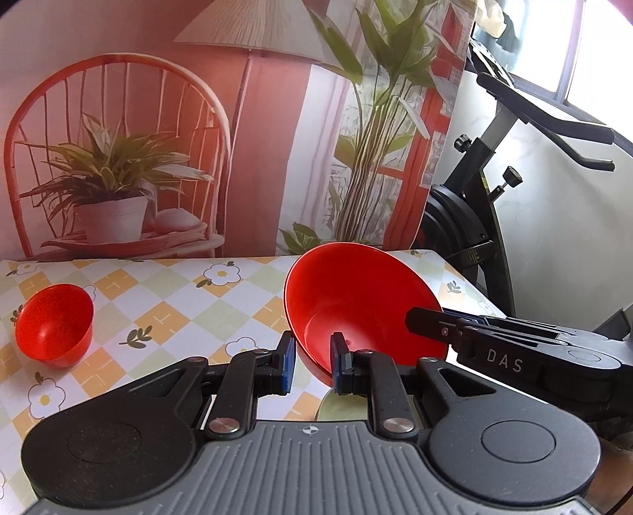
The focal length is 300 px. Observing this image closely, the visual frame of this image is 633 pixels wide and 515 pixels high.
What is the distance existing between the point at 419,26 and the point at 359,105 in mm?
232

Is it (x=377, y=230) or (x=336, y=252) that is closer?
(x=336, y=252)

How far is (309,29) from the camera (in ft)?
1.194

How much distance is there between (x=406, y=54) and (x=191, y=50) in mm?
407

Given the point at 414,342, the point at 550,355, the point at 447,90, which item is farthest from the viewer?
the point at 447,90

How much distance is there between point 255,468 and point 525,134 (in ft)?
3.690

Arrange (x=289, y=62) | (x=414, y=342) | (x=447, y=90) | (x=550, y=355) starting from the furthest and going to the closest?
(x=447, y=90), (x=289, y=62), (x=414, y=342), (x=550, y=355)

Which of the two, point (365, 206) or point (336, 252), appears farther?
point (365, 206)

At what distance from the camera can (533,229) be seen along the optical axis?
79.4 cm

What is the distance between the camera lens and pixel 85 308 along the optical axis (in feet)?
0.930

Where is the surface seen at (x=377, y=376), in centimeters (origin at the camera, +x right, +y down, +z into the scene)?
(2.0, 3.3, 8.5)

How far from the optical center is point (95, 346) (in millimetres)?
287

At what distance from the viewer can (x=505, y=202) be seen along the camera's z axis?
0.870 metres

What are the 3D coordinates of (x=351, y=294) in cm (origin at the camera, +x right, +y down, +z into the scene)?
(3.0, 2.1, 21.8)

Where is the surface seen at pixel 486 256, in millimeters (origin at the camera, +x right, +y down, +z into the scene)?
(469, -30, 695)

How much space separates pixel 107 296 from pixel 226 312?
180mm

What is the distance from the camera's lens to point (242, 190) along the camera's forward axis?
533mm

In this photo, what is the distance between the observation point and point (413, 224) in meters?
0.757

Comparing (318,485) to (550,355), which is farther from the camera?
(550,355)

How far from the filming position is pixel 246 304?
40.5 cm

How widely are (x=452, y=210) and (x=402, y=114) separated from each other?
13.48 inches

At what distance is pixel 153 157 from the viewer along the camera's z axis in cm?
40.8

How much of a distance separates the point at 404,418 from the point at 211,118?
47.6cm
